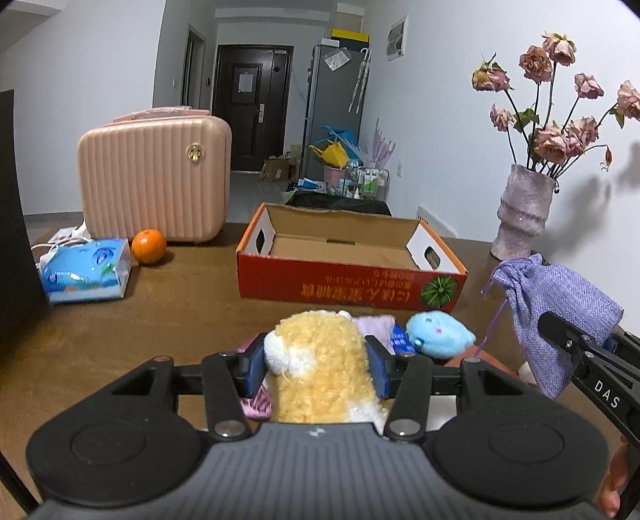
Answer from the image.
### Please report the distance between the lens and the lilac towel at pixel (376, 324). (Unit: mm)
Its depth is about 267 mm.

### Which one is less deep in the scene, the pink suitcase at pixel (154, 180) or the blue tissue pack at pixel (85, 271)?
The blue tissue pack is closer to the camera.

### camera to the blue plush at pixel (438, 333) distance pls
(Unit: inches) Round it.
Roughly 13 in from the viewpoint.

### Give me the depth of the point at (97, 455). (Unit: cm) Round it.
4 cm.

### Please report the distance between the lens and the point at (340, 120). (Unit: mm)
The camera is 2828 mm from the point at (340, 120).

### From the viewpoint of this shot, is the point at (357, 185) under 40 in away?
nope

